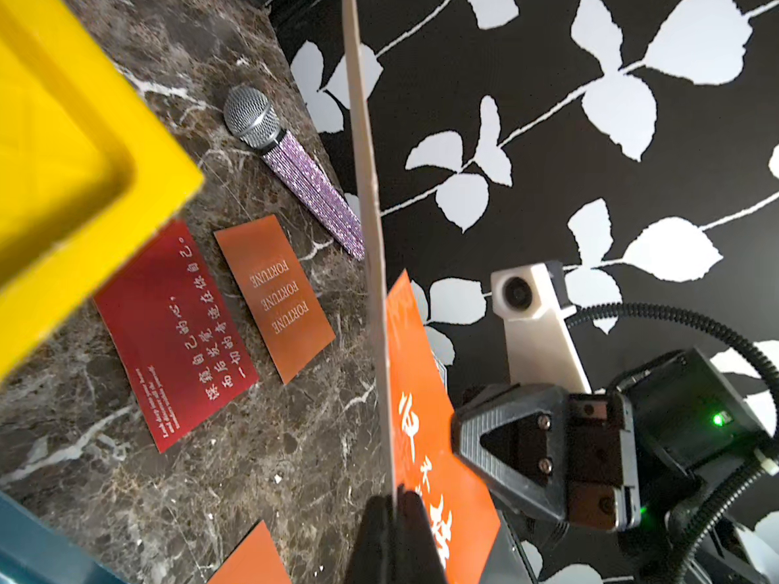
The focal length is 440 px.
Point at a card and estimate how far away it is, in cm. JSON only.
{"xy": [162, 304], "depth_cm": 32.3}
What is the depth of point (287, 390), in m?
0.400
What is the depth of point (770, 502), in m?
0.588
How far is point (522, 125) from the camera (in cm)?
61.1
